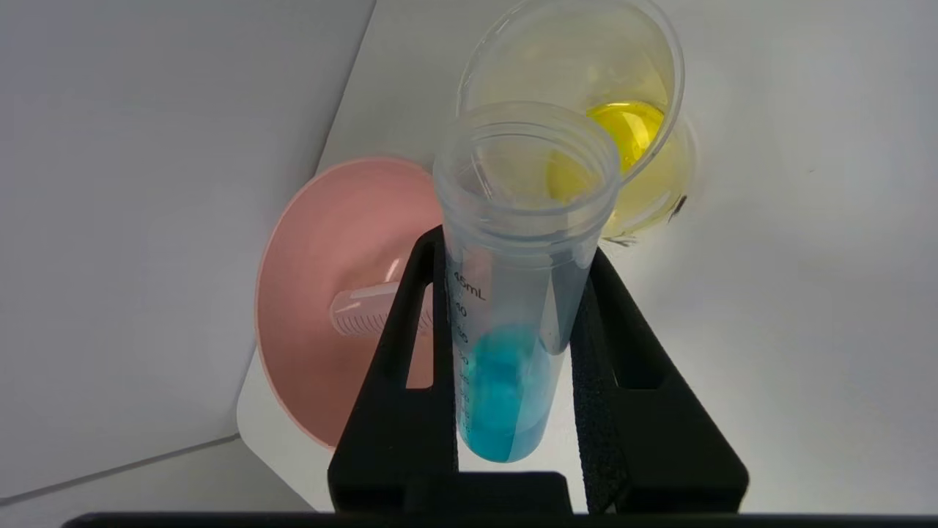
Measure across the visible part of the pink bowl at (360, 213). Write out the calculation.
Real span ~ 14.2 cm
Opposite edges: (277, 397), (389, 157)
Span in the image = sqrt((389 - 277)**2 + (397 - 157)**2) = 265 px
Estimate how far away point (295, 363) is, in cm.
27.3
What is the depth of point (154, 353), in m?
0.303
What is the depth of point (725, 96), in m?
0.237
